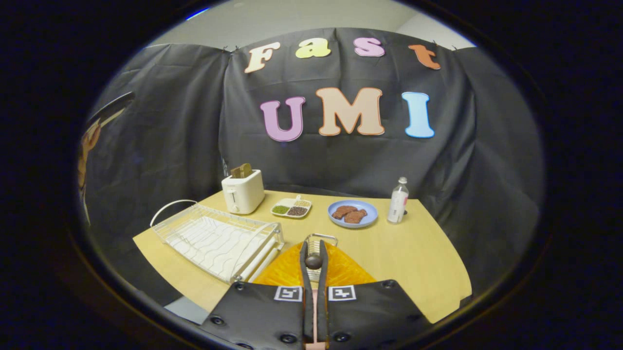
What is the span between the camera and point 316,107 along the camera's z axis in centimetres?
77.4

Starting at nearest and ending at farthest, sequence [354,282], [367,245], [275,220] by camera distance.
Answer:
[354,282]
[367,245]
[275,220]

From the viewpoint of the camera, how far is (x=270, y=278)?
79 millimetres

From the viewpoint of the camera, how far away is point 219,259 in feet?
1.151

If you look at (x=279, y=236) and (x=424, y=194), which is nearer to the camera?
(x=279, y=236)

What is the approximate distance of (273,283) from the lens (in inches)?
2.90

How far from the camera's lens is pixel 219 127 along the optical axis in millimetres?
944

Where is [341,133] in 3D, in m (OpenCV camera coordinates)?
(0.143, -0.283, 0.790)

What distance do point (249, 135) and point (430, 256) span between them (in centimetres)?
113.9

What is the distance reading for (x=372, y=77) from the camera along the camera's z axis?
639mm

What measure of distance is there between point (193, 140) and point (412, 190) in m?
1.362

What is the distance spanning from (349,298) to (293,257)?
0.064 metres

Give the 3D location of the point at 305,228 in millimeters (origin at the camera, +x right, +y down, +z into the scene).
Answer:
(-30, 198, 556)

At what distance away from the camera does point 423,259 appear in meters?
0.332

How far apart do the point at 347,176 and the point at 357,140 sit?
0.233 metres

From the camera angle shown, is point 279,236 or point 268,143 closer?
point 279,236

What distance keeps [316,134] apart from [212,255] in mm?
787

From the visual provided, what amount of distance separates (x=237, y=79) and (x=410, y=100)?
113.0cm

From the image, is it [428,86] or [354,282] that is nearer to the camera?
[354,282]

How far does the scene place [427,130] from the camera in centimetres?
65.4

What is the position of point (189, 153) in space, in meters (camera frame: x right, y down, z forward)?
(-0.789, -0.202, 0.764)

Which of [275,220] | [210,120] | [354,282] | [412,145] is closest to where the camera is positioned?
[354,282]

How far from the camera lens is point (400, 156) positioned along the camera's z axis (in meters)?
0.741
